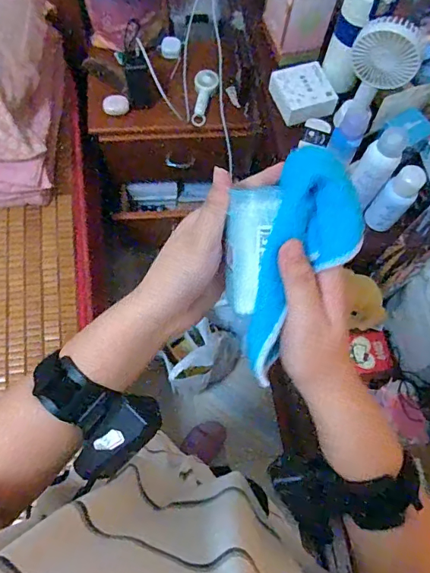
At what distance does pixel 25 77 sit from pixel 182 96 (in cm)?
39.7

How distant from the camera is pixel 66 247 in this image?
3.139ft

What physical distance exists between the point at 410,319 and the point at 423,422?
0.182 metres

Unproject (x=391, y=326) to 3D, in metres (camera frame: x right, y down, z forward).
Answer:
(0.334, 0.075, 0.835)

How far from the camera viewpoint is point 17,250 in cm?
94.7

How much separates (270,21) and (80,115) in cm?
51.9

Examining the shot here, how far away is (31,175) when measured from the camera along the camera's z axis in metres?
0.910

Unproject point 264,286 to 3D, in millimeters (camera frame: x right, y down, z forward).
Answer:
(30, 0, 271)

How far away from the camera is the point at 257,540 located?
12.15 inches

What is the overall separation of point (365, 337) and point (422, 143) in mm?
351

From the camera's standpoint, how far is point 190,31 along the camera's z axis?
1.143 m

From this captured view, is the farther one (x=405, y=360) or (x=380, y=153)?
(x=405, y=360)

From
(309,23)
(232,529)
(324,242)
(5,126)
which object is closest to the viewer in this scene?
(324,242)

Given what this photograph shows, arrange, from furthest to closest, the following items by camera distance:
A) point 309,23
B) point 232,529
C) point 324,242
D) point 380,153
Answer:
point 309,23
point 380,153
point 232,529
point 324,242

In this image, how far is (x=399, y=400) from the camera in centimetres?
79.2

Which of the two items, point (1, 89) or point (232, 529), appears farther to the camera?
point (1, 89)

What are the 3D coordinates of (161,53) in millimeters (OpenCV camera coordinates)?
(-142, -616, 1169)

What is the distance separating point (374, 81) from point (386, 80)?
19 millimetres

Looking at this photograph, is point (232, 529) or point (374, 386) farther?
point (374, 386)

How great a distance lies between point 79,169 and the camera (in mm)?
1026

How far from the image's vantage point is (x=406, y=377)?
2.658ft

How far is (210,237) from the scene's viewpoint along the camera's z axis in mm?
304

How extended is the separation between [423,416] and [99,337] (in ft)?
2.212
